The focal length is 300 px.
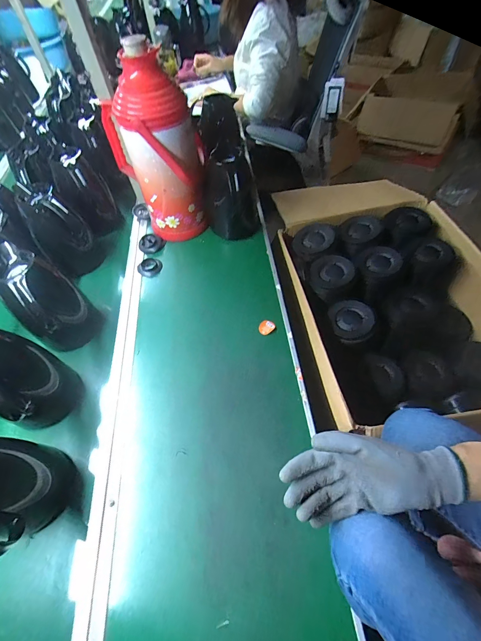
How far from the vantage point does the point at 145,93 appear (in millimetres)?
577

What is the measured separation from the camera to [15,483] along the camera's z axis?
0.411 m

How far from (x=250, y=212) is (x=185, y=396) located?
50.1 centimetres

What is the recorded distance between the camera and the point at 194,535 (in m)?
0.447

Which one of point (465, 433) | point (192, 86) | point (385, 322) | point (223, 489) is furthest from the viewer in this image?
point (192, 86)

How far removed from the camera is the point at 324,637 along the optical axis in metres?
0.384

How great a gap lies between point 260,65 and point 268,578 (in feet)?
4.577

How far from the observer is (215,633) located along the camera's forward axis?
38.5cm

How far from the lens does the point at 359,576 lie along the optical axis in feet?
1.096

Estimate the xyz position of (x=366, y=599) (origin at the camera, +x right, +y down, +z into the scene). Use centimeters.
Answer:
(13.9, 30.6, 32.8)

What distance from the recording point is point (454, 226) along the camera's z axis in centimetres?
88.7

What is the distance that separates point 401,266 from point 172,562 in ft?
2.611

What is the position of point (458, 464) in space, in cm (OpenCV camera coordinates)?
(23.5, 15.5, 32.2)

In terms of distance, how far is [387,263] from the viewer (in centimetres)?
79.5

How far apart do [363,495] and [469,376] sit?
598 mm

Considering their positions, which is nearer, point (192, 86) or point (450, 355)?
point (450, 355)

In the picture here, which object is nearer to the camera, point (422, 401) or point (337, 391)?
point (337, 391)

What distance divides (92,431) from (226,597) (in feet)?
1.220

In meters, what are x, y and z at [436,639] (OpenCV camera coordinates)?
(0.194, 0.316, 0.295)

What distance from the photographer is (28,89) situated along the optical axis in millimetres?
1301

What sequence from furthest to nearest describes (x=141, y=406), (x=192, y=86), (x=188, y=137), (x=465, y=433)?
(x=192, y=86)
(x=188, y=137)
(x=141, y=406)
(x=465, y=433)

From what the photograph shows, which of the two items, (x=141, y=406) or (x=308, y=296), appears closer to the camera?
(x=141, y=406)

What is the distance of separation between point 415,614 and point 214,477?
292 mm
